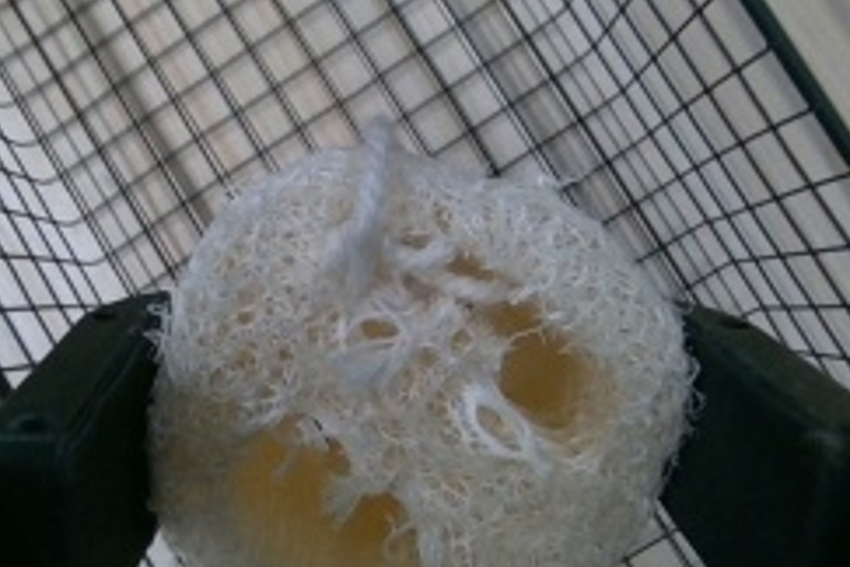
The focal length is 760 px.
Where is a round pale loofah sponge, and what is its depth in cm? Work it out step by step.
Location: (428, 372)
Endpoints: (161, 355), (659, 483)
Size in the image = √((659 - 161)² + (483 - 355)²) = 514 px
Actual size ≈ 5.1 cm
Depth = focal length × actual size / size in the image = 760 × 5.1 / 514 = 7.5 cm
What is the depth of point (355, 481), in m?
0.072
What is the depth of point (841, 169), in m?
0.194
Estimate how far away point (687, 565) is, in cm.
19.8
